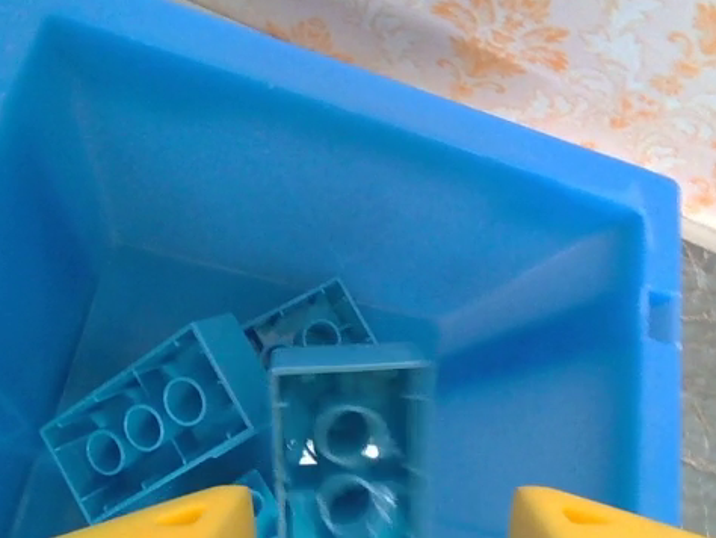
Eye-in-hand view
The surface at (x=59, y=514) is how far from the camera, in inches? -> 7.1 in.
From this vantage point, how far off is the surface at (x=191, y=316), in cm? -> 20.7 cm.
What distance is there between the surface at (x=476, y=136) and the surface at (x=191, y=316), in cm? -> 12.3 cm.
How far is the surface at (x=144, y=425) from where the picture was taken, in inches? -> 6.4 in.
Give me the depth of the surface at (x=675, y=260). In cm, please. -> 13.6 cm.
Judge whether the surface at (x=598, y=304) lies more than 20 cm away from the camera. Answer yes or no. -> No.
